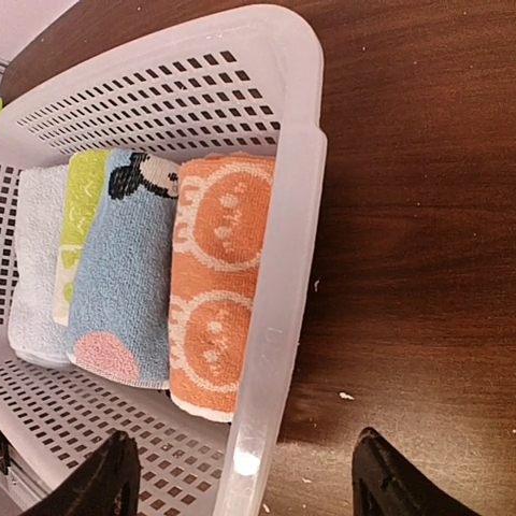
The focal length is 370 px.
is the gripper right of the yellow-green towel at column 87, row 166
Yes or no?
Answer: Yes.
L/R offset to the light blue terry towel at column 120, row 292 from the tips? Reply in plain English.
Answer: Roughly 6.4 cm left for the light blue terry towel at column 120, row 292.
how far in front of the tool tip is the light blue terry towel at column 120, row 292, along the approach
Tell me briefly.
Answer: 10.0 cm forward.
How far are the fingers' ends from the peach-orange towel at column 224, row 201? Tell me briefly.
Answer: Roughly 10.6 cm.
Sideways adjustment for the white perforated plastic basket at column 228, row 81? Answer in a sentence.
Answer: I'd say 0.7 cm left.
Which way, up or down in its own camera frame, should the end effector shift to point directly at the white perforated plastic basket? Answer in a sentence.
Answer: Go up to aim at the white perforated plastic basket.
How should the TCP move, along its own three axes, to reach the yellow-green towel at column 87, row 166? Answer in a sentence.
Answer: The TCP reaches the yellow-green towel at column 87, row 166 after a tool-frame translation of 11.0 cm left, 4.9 cm up and 18.5 cm forward.
